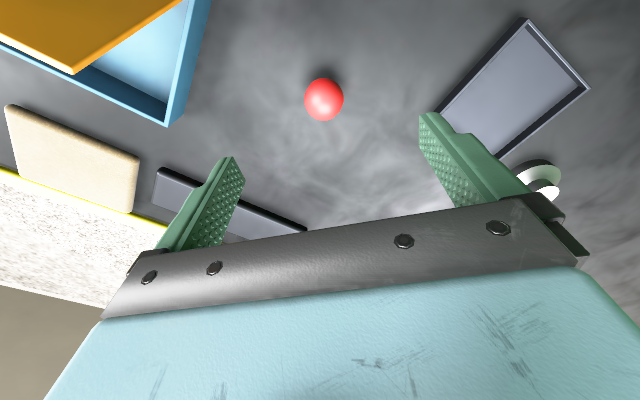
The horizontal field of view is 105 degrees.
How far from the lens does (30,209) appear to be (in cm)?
148.1

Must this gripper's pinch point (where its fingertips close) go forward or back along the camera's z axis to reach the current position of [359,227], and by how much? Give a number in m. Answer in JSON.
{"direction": "back", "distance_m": 0.084}

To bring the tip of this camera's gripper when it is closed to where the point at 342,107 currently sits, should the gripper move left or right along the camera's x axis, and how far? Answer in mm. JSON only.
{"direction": "right", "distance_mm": 20}

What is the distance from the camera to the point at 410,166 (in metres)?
0.29

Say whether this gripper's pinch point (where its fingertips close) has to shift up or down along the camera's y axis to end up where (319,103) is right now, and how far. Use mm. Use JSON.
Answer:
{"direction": "up", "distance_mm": 52}

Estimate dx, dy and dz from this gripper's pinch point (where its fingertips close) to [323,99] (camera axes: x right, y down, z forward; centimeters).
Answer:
(0.1, -5.5, 5.7)

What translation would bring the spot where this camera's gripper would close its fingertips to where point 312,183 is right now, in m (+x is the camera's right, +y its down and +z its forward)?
(-0.012, 0.009, 0.155)

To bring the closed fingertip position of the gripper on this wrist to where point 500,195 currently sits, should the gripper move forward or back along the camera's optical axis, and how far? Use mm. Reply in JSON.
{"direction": "back", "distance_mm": 72}

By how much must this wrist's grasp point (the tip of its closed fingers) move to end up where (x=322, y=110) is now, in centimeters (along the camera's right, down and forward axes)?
(0.0, -4.7, 6.2)

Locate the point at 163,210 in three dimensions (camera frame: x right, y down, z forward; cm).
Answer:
(-21.5, 1.4, 33.9)

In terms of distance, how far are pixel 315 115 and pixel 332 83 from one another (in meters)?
0.03

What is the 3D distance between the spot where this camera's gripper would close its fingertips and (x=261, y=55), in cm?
12.9

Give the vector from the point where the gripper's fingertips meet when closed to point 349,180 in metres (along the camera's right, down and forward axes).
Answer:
(0.034, 0.006, 0.151)

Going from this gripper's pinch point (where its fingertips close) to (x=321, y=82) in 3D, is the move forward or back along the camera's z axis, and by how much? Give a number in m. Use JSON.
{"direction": "forward", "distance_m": 0.058}

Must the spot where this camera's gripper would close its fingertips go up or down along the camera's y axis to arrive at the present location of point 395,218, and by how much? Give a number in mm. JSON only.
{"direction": "down", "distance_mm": 35}

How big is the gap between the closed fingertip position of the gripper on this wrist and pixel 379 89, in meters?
0.12

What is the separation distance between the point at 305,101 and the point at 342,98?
3.3 cm

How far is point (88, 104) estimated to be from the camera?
0.808 feet

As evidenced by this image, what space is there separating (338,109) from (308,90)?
0.100ft

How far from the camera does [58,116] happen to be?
255 millimetres
